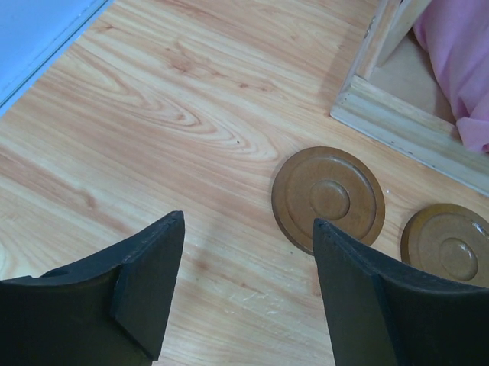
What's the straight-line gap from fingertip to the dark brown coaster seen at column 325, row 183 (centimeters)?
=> 15.9 centimeters
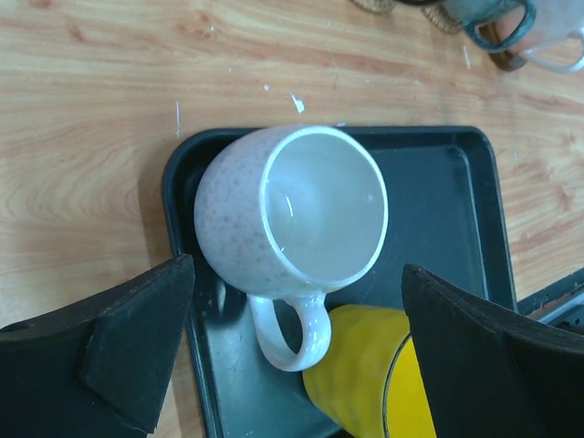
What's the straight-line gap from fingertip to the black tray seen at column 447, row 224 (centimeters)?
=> 26.3 centimeters
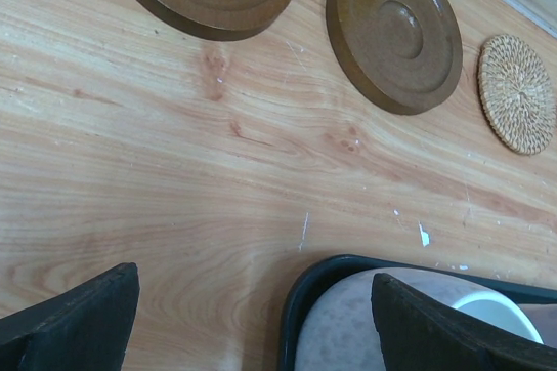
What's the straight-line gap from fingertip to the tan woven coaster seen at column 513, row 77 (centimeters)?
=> 30.0 centimeters
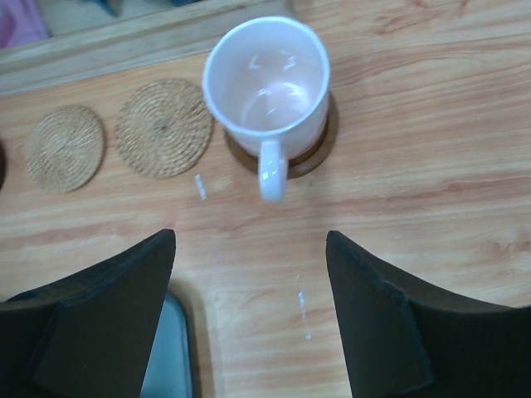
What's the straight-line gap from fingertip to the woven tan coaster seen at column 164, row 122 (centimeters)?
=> 22.8 centimeters
